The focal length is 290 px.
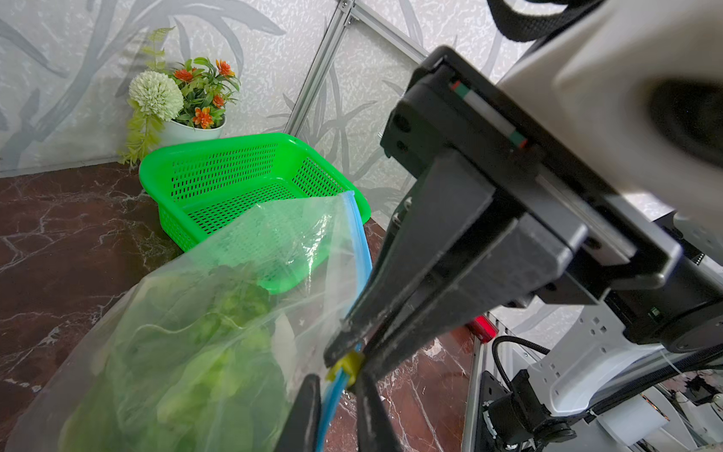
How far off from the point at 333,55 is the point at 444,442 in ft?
2.74

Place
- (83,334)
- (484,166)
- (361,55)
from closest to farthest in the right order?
(484,166)
(83,334)
(361,55)

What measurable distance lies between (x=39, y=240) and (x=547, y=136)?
50.0 centimetres

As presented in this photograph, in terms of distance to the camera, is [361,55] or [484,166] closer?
[484,166]

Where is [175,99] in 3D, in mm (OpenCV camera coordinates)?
(-271, -171, 396)

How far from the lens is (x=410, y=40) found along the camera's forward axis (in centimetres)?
67.6

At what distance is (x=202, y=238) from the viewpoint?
1.083 feet

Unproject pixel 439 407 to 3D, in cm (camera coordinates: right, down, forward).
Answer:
(12.9, 28.7, 49.5)

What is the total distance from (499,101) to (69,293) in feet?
1.44

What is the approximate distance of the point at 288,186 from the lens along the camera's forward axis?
2.191 ft

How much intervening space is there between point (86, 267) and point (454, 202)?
1.435 feet

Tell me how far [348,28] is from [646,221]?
2.646 feet

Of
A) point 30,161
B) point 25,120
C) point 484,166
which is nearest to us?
point 484,166

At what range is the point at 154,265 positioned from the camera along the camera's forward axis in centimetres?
37.6

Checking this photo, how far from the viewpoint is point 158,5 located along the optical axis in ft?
1.31

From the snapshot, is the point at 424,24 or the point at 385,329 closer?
the point at 385,329

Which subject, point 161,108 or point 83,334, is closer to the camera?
point 83,334

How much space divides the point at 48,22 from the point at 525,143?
519 millimetres

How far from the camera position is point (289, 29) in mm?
634

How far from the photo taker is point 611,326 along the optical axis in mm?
334

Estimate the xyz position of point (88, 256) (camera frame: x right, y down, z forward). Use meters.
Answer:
(-0.343, 0.036, 0.336)

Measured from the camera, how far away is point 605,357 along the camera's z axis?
349 mm

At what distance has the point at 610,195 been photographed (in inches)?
3.84
